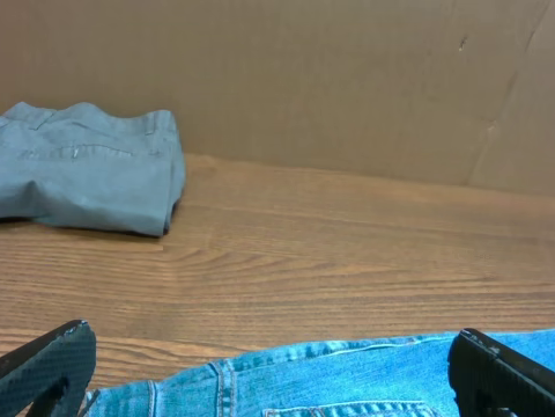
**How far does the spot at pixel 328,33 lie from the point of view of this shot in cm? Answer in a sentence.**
The spot at pixel 328,33 lies at roughly 51.2cm from the camera.

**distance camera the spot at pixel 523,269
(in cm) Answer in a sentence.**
Along the camera's viewing axis, the spot at pixel 523,269 is 44.5cm out.

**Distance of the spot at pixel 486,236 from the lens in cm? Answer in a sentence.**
Seen from the camera, the spot at pixel 486,236 lies at a depth of 50.0cm.

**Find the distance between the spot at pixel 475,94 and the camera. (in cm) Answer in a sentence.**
The z-distance from the camera to the spot at pixel 475,94 is 56.4cm.

